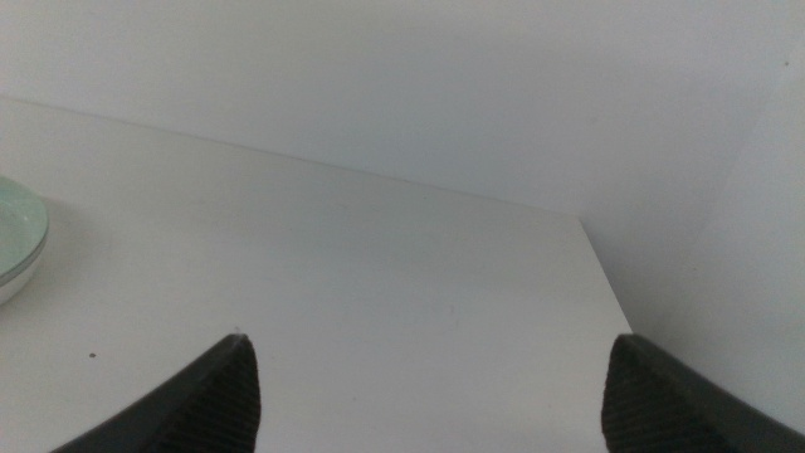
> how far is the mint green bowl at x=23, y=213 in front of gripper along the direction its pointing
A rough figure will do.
~28 cm.
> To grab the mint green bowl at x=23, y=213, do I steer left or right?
Left.
